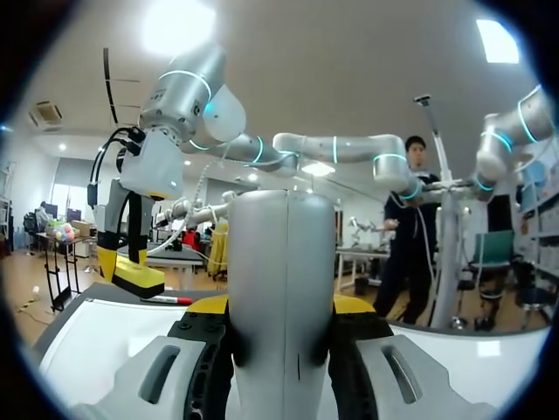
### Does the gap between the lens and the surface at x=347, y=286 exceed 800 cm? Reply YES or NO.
NO

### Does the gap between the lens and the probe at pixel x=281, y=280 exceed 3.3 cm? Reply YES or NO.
YES

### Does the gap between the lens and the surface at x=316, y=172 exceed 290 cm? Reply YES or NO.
YES

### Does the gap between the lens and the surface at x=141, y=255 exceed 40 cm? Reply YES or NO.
NO

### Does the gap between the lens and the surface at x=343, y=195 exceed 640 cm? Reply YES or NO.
NO

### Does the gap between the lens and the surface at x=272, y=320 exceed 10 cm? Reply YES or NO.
NO

